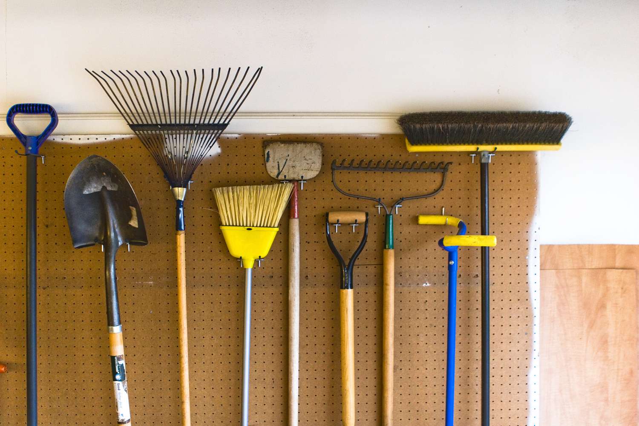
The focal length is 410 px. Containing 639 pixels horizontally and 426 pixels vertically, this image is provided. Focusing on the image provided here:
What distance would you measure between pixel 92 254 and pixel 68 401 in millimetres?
562

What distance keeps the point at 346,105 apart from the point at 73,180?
1.00 m

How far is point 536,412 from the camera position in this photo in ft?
5.08

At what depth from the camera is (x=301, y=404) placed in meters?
1.55

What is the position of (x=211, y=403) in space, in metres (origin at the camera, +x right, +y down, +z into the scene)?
(-0.40, 0.71, 1.55)

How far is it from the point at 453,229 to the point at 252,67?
971 millimetres

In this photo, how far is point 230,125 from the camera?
156 cm

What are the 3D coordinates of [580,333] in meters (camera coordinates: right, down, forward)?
(0.99, 0.46, 1.58)

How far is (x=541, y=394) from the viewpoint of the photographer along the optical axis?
5.18 ft

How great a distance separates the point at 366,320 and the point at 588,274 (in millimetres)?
863

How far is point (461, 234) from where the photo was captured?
1438mm

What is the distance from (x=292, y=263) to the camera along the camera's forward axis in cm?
150

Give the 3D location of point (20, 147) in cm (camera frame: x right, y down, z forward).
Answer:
(-113, -25, 156)

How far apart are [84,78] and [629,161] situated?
2.10 m

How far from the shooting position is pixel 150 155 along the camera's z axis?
1.56 m

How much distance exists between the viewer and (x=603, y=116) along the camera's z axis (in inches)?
62.7

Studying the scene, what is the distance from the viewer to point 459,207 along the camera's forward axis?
1.56m

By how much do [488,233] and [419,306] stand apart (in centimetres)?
38
